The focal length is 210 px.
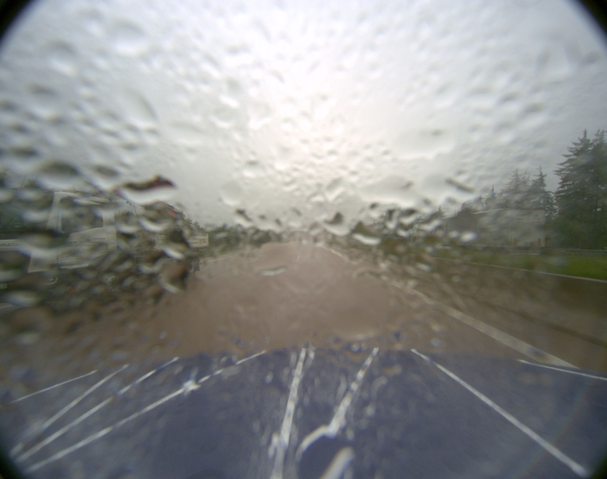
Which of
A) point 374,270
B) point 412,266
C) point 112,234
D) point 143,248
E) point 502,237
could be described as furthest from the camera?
point 502,237

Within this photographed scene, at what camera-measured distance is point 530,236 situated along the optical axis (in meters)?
15.0

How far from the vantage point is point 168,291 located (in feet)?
25.0

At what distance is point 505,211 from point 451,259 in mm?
15154

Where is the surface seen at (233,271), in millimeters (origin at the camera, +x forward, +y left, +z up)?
(11902, 3988, -1661)

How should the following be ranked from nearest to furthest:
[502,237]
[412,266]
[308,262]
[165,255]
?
[412,266] < [165,255] < [308,262] < [502,237]

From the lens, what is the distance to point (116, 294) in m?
5.90

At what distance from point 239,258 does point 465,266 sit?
17.8m

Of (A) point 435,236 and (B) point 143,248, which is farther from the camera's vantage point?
(A) point 435,236

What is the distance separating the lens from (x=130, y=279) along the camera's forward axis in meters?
6.52

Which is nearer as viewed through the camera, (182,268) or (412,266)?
(412,266)

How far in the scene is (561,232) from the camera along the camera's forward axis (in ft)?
46.5

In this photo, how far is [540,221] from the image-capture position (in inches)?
569

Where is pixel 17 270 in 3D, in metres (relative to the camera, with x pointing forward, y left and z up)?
(4.74, 6.40, -0.64)

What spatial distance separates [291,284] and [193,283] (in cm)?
417

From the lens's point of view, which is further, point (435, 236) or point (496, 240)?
point (435, 236)

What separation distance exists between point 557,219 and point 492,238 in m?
4.00

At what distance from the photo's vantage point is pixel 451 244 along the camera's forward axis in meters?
23.3

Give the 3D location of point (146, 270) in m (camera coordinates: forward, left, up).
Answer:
(7.10, 5.27, -0.94)

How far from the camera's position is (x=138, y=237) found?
7.53 metres

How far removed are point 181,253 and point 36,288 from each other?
17.7 feet

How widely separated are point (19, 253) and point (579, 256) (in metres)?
26.2

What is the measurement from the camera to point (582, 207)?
13898 mm
